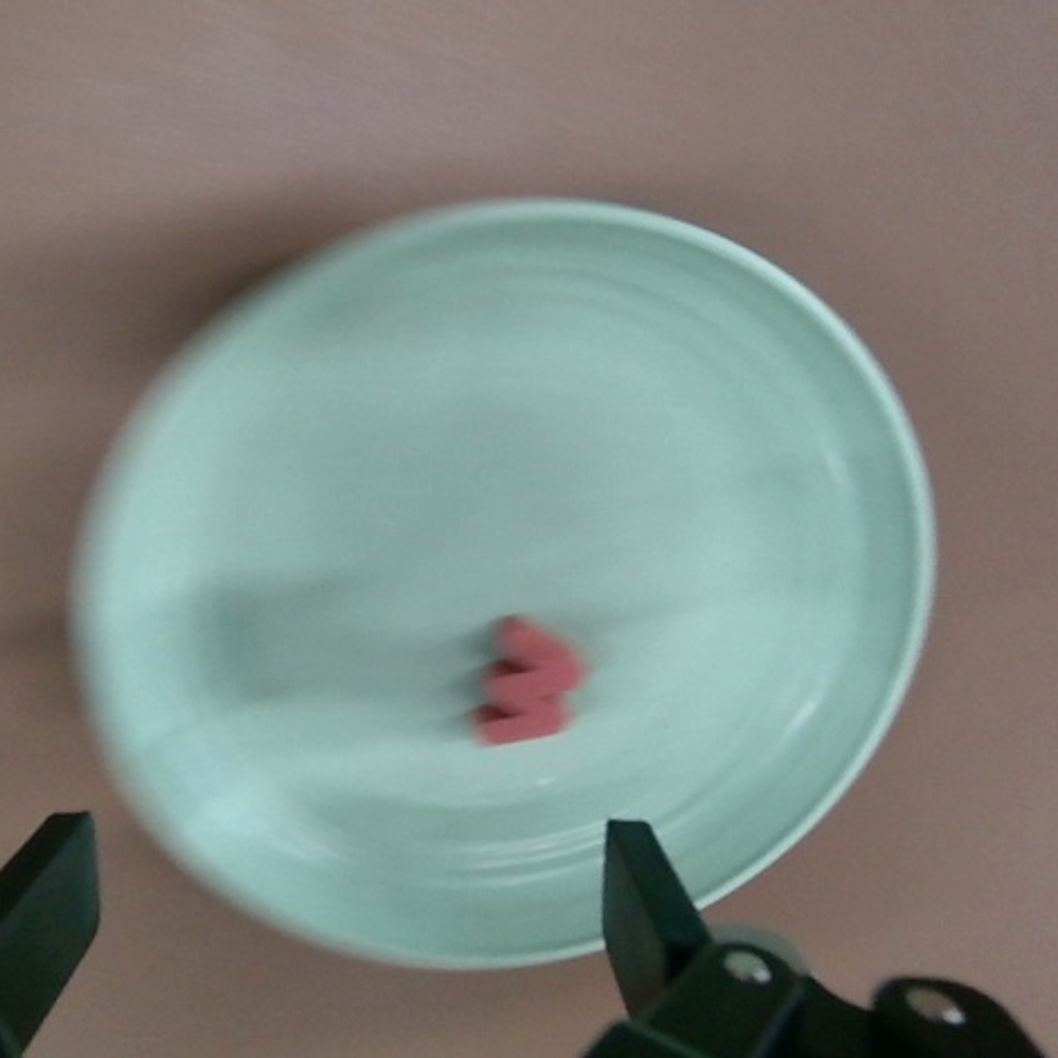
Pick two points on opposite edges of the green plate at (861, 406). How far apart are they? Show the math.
Real size ≈ 19.6 cm
Edge pixels: (104, 741), (908, 422)
Apparent size = √((908 - 104)² + (741 - 422)²) = 865 px
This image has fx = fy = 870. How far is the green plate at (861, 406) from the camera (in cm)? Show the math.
Depth = focal length × real size / apparent size = 870 × 19.6 / 865 = 19.7 cm
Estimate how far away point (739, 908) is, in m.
0.274
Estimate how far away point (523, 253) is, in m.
0.184
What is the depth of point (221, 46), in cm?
17.7
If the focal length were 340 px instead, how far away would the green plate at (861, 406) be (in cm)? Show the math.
Depth = focal length × real size / apparent size = 340 × 19.6 / 865 = 7.7 cm
